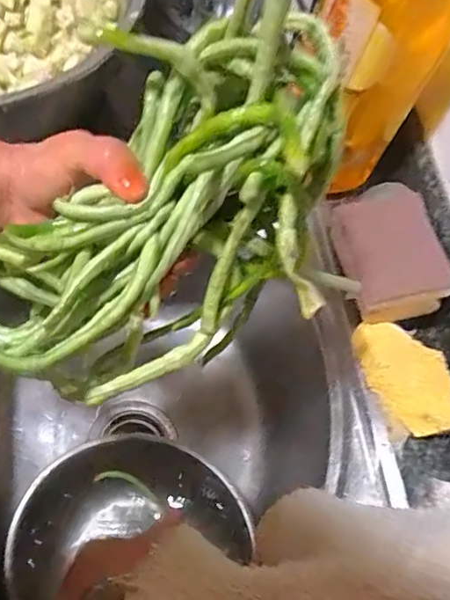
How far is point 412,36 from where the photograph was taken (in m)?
0.487

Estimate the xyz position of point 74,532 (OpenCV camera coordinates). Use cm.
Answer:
(-16.3, 25.3, 51.4)

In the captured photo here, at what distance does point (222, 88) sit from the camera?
0.292 metres

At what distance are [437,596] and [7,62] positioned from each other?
545 mm

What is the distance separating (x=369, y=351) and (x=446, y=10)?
0.839 ft

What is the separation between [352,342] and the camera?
1.600 feet

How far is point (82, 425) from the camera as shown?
0.607m

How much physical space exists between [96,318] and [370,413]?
286mm

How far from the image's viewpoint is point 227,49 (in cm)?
28.2

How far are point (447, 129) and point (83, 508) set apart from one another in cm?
61.0

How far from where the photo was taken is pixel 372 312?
47.3cm

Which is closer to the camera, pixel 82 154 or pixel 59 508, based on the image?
pixel 82 154

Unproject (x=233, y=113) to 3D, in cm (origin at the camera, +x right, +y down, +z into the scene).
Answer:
(0.0, -8.3, 27.3)

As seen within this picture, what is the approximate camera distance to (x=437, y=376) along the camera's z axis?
47.7cm

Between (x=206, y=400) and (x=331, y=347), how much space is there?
8.48 inches

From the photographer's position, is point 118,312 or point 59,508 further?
point 59,508

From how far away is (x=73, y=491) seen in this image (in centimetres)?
53.4

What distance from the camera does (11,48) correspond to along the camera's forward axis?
1.712ft

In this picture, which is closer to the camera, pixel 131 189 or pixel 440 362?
pixel 131 189

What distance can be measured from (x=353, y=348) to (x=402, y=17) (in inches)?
9.95

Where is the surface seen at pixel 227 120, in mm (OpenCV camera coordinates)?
(-3, -80, 274)
